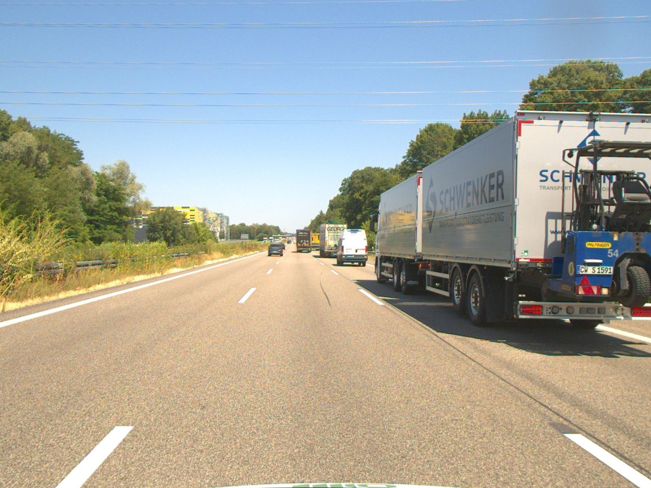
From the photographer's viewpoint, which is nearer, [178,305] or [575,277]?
[575,277]

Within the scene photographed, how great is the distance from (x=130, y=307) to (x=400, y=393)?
1026cm

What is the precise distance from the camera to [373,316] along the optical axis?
14.2 meters

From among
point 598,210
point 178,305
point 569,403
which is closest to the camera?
point 569,403

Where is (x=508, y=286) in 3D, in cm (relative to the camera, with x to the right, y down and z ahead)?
(319, 70, 1155)

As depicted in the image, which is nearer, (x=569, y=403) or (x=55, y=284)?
(x=569, y=403)

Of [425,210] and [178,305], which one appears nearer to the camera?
[178,305]

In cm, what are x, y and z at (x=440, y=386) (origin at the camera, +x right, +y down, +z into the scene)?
(126, 150, 726)

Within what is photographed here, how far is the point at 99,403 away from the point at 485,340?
21.8 feet

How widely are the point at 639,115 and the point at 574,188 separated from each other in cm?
143

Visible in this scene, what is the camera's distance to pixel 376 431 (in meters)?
5.46

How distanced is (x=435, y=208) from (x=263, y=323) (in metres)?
5.74

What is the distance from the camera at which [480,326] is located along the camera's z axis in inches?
504

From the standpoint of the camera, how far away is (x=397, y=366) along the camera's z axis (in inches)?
333

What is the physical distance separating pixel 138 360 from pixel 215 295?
10892 mm

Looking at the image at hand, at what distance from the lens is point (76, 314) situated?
45.6ft

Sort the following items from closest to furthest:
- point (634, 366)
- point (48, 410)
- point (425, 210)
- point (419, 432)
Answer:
point (419, 432), point (48, 410), point (634, 366), point (425, 210)

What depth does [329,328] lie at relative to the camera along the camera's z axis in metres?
12.2

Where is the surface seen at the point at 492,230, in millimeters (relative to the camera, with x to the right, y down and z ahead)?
(2979, -230, 11820)

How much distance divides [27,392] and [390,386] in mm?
3810

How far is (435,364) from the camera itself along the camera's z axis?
8603mm

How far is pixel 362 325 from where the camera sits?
12714 millimetres

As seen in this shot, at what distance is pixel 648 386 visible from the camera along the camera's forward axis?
7.46m
